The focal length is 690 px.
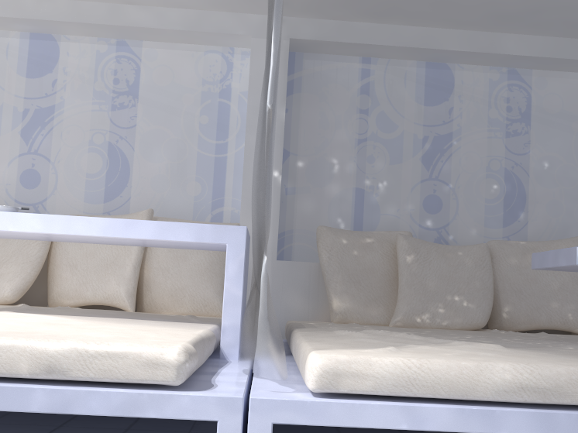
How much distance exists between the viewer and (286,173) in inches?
150

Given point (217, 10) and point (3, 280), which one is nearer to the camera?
point (3, 280)

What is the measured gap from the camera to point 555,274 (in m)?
3.43

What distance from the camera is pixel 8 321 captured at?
6.15 feet

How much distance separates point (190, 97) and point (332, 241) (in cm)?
114

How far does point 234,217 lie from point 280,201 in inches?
10.6

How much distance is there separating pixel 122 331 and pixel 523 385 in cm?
101

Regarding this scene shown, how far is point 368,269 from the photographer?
346 cm

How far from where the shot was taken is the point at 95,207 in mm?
3750

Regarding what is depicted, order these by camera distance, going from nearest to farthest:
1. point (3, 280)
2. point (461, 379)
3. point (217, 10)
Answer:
point (461, 379)
point (3, 280)
point (217, 10)

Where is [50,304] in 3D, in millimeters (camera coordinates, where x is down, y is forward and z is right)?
(429, 3377, -1165)

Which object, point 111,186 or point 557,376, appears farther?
point 111,186

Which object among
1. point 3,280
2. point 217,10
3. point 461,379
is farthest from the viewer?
point 217,10

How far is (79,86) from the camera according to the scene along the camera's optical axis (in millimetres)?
3823

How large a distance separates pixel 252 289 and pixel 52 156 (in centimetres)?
228

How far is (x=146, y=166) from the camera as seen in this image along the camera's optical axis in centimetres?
378

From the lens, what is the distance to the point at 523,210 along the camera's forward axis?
3820 mm

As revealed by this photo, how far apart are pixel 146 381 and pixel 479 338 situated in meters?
1.53

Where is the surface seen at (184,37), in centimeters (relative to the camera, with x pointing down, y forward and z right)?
(-97, 377, -56)

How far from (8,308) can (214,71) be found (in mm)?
1708

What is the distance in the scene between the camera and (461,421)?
4.90 ft

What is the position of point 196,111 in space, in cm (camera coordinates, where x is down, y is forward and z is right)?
(-58, 382, -51)

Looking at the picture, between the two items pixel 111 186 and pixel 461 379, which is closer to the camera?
pixel 461 379
